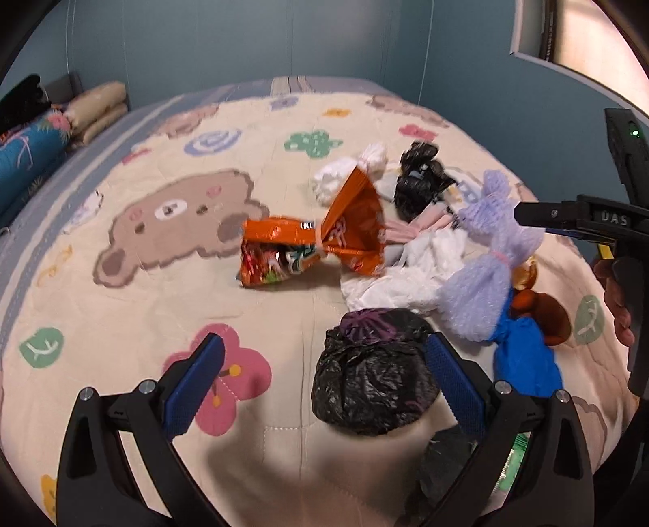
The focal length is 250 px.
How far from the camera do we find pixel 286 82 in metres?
1.065

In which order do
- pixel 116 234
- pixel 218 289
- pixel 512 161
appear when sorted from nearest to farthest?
1. pixel 218 289
2. pixel 116 234
3. pixel 512 161

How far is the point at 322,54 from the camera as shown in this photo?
3.727 ft

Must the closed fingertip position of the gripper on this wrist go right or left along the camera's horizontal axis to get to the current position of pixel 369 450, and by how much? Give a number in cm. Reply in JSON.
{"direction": "right", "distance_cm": 2.7}

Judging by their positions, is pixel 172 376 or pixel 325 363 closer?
pixel 172 376

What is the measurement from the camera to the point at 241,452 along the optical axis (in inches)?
4.43

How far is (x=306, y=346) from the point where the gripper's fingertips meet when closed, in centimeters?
4.7

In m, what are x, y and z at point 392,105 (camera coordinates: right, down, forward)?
(0.171, -0.403, 0.529)

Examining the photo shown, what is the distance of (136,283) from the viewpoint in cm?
19.8

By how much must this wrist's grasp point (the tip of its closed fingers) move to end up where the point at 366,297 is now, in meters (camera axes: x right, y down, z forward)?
(0.030, -0.009, 0.050)

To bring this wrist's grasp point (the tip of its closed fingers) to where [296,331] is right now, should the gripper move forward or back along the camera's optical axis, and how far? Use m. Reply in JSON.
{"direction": "forward", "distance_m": 0.046}

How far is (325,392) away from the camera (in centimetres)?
10.8

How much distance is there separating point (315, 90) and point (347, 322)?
3.490ft

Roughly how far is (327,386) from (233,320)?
10.3 cm

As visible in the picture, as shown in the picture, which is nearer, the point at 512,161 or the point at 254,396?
the point at 254,396

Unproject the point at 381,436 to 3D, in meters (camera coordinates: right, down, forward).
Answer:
(0.034, 0.107, 0.124)

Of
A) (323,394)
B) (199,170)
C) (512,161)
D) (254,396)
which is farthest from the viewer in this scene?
(512,161)

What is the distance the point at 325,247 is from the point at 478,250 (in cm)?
17.6

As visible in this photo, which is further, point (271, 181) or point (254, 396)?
point (271, 181)

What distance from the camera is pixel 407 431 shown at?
0.412 feet

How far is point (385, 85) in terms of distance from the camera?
131.0cm

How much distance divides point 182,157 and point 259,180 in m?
0.195

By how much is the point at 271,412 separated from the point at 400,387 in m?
0.082

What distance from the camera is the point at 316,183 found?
282mm

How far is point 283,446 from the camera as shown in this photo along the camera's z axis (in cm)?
11.8

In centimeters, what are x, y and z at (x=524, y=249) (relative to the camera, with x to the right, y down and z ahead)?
(18.1, -1.3, 17.4)

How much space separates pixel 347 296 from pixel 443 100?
1.498 metres
